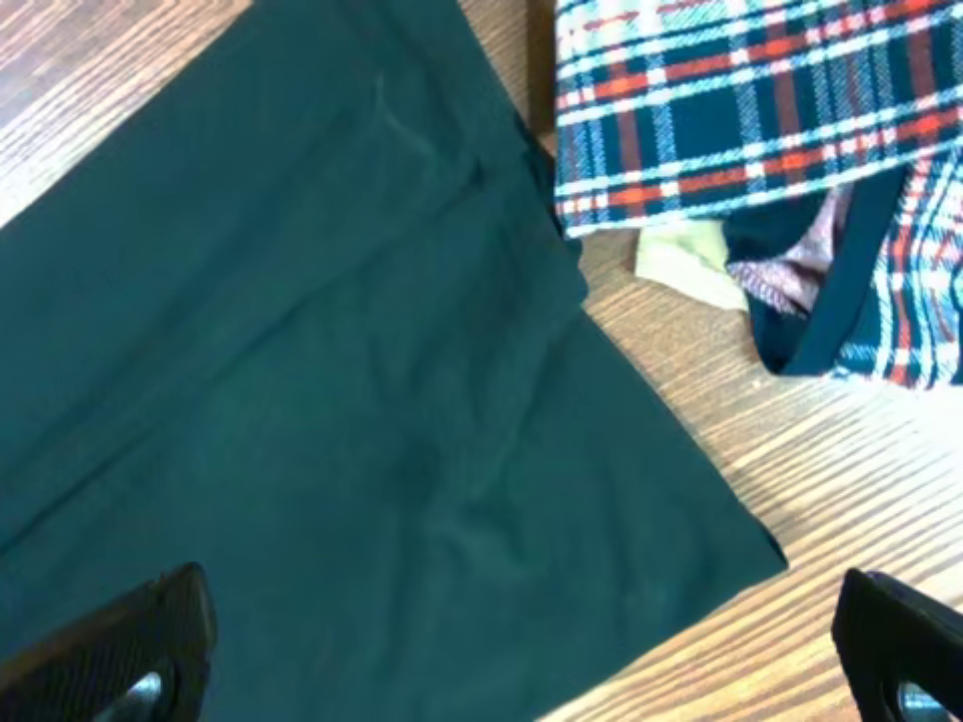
To tow the plaid shirt at (743, 101) toward the nearer side edge of the picture, do you pull it left?
Answer:
no
If the plaid shirt at (743, 101) were pushed directly toward the centre of the photo, which way would it move in the image, left or right?
Answer:
left
